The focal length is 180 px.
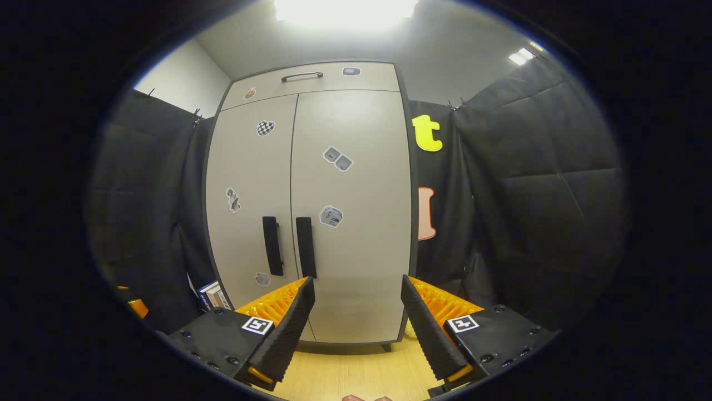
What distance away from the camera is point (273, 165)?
1.142 feet

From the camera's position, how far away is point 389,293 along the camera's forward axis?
1.181 feet

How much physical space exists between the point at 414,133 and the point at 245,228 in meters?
0.45

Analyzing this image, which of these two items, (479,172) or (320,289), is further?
(479,172)

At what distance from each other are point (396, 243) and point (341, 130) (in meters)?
0.29

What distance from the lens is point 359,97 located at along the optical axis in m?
0.35

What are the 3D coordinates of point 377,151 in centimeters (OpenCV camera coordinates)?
(4.4, -12.5, 34.9)

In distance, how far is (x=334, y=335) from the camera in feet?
1.20

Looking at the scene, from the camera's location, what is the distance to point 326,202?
13.84 inches

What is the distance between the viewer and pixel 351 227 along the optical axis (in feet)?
1.16

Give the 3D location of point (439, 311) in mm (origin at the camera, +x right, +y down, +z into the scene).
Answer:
(50, 74, 81)

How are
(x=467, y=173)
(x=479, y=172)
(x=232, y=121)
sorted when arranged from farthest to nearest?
(x=467, y=173) > (x=479, y=172) > (x=232, y=121)

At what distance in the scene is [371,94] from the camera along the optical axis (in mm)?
346

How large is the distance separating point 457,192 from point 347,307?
36.37 inches

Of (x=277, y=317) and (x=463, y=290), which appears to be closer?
(x=277, y=317)

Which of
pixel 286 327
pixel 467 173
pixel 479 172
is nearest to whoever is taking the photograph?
pixel 286 327

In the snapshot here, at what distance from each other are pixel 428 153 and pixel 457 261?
754 millimetres

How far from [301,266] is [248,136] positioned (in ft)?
1.19

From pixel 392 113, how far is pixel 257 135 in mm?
321

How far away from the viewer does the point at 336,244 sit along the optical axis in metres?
0.35

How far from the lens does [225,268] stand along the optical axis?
351 millimetres

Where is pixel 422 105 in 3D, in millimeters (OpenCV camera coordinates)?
(451, -771, 983)

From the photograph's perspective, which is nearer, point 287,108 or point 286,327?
point 286,327
